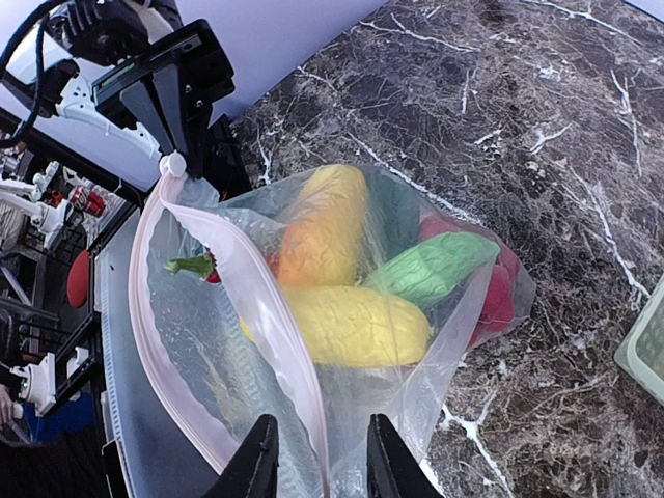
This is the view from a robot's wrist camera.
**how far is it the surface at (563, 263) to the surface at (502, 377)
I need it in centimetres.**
~12.9 centimetres

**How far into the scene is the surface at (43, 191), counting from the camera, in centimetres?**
~96.0 centimetres

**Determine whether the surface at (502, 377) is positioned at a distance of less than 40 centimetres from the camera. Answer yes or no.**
yes

